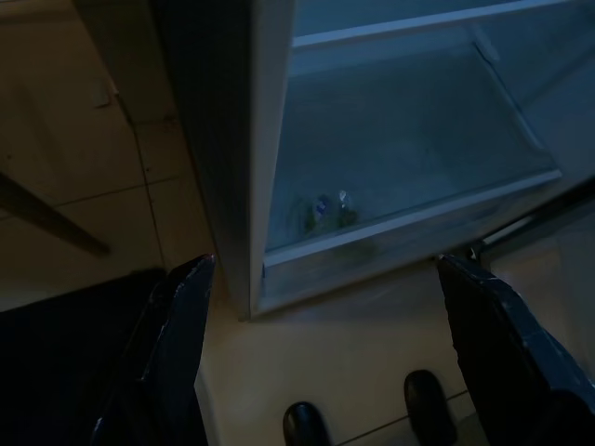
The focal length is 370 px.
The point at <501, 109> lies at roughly 58.9 cm from the camera.
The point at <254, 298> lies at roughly 48.4 cm from the camera.
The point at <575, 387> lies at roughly 6.2 cm from the camera.
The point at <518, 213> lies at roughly 61.7 cm from the camera.
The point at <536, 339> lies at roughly 6.9 cm from the camera.
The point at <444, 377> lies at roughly 69.8 cm from the camera.
